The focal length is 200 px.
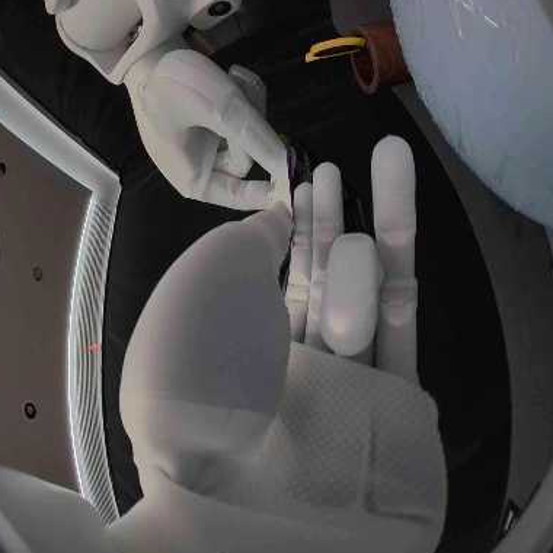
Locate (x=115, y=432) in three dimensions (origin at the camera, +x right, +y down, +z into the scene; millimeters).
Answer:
(-883, 744, 771)

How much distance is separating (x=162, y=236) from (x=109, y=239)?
0.626 metres

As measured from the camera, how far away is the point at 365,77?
0.724ft

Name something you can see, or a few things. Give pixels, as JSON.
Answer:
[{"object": "packet", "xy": [296, 162]}]

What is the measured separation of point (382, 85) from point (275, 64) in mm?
898

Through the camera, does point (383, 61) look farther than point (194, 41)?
No

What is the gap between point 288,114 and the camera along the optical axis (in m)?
0.727

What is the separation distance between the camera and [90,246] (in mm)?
952

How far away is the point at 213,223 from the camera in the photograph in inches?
30.81

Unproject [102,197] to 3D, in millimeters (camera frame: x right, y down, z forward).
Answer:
(-1274, -434, 1048)

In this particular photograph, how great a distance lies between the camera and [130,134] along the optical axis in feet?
3.134

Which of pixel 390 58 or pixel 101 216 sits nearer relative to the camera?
pixel 390 58

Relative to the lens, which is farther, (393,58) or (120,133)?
(120,133)

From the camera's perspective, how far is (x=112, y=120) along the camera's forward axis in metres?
0.824

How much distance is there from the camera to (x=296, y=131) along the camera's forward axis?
70.5 centimetres

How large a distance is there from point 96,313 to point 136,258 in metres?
0.448

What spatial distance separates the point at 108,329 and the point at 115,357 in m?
0.177

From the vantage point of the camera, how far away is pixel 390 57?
0.160 metres
